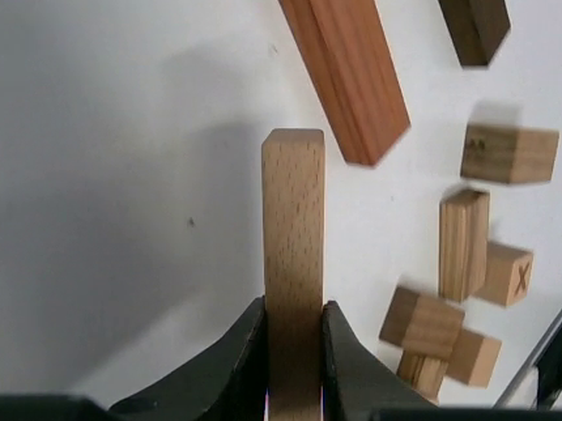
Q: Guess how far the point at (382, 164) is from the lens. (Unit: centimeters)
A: Roughly 22.8 centimeters.
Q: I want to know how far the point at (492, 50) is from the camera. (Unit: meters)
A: Close to 0.248 meters.
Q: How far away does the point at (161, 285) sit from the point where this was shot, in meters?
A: Looks like 0.162 meters.
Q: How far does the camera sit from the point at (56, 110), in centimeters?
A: About 13.3 centimeters from the camera.
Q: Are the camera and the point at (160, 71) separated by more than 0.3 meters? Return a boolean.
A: false
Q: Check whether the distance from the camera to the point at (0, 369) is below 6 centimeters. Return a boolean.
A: false
